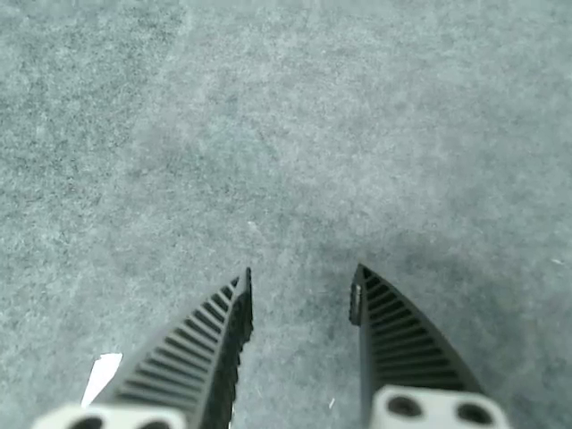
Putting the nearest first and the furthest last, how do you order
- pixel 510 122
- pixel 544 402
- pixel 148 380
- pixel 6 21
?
1. pixel 148 380
2. pixel 544 402
3. pixel 510 122
4. pixel 6 21

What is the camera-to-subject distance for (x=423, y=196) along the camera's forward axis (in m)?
0.184

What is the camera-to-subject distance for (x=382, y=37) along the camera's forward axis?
204 millimetres

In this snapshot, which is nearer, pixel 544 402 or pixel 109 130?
pixel 544 402

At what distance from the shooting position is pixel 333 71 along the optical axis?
7.94 inches

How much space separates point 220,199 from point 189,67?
7.3 centimetres

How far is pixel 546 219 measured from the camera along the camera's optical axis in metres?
0.178

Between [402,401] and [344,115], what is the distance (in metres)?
0.147

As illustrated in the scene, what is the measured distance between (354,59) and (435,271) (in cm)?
11.0

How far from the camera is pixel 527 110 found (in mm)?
190

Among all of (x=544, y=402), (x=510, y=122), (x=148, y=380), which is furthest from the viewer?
(x=510, y=122)

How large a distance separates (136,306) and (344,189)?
10.9cm

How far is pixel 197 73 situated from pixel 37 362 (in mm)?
155

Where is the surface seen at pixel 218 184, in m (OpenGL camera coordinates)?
(-0.031, 0.015, -0.192)

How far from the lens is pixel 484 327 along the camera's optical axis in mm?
169

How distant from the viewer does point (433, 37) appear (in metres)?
0.202

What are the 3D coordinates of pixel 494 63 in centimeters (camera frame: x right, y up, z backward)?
(10.2, 7.4, -19.7)

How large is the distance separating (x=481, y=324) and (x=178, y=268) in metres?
0.133

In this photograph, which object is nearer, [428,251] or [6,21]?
[428,251]

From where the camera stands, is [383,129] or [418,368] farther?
[383,129]

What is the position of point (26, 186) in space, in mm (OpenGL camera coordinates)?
(-127, 14, -200)

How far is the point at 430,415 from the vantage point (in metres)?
0.071

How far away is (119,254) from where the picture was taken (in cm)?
18.8
